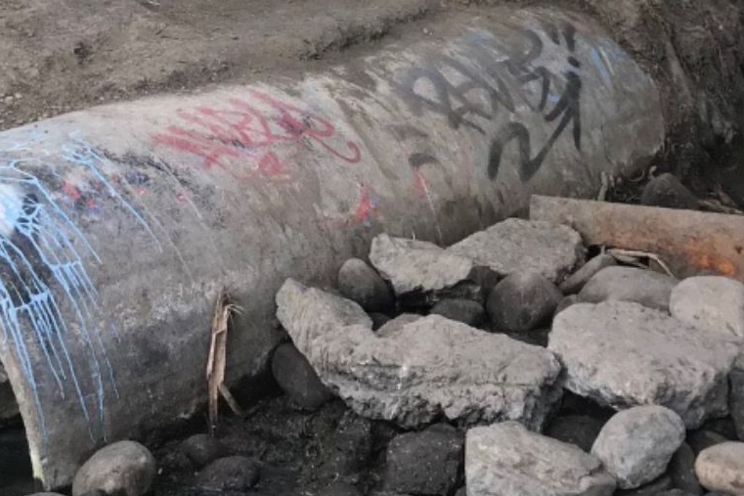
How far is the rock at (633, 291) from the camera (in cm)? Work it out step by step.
Opposite edges: (584, 283), (671, 293)
True span: about 26.9 cm
Span in pixels = sqrt((671 - 584)^2 + (293 - 283)^2) = 88 px
Focal length: about 1460 px
Distance from the camera = focal length * true span / span in pixels = 1460 * 26.9 / 88 = 446.3 cm
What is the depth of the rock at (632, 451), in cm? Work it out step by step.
Opposite edges: (607, 471), (676, 412)
True span: about 23.6 cm
Span in pixels = sqrt((676 - 607)^2 + (471 - 412)^2) = 91 px
Distance from the camera = focal length * true span / span in pixels = 1460 * 23.6 / 91 = 378.6 cm
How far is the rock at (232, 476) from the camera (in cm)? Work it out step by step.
Opposite edges: (197, 473), (261, 473)
True span: about 17.2 cm
Span in pixels = 261 - 197 = 64 px
Distance from the camera = focal length * true span / span in pixels = 1460 * 17.2 / 64 = 392.4 cm
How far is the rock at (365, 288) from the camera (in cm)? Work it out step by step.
Opposite edges: (339, 266), (393, 307)
True span: about 20.6 cm
Span in pixels = sqrt((393 - 339)^2 + (307 - 266)^2) = 68 px
Distance from the camera = focal length * true span / span in pixels = 1460 * 20.6 / 68 = 442.3 cm
